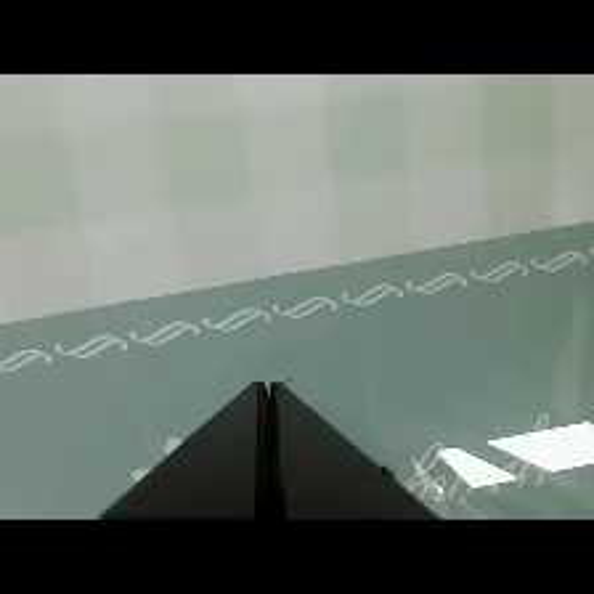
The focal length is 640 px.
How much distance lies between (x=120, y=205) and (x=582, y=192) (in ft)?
0.755

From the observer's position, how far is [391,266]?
31.5 centimetres

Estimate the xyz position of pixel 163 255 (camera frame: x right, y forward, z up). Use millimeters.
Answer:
(-52, 291, 24)

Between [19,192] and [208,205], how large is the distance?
0.080 meters

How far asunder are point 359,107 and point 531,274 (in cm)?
12.7

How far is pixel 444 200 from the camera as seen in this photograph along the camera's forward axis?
0.312 meters

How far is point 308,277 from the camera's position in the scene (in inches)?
12.12

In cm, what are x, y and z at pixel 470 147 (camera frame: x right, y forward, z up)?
(9.4, 30.9, 7.8)

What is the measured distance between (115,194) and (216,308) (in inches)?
2.73

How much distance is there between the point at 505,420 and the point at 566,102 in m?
0.168

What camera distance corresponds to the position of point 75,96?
267 mm

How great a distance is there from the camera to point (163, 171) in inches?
11.11

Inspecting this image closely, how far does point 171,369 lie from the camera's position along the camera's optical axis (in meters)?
0.305

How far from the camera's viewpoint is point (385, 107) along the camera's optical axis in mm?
296

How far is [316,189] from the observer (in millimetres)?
298

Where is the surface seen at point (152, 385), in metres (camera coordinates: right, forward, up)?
(-0.060, 0.305, -0.038)

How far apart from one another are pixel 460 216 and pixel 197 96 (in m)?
0.139

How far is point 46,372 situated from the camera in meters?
0.293
